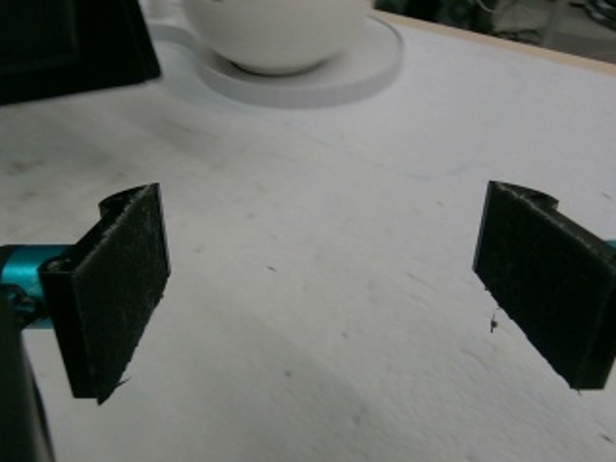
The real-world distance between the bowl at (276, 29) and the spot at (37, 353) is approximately 208 mm.
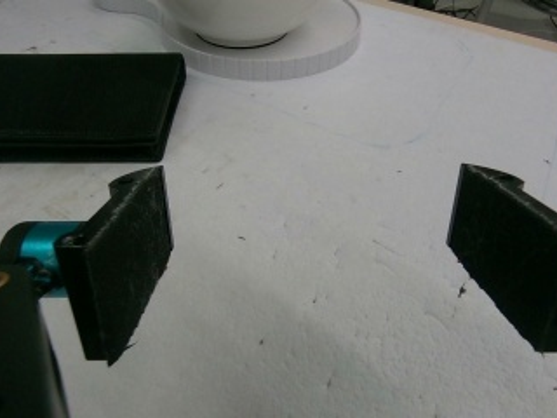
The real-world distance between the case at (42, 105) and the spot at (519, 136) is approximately 288 mm.
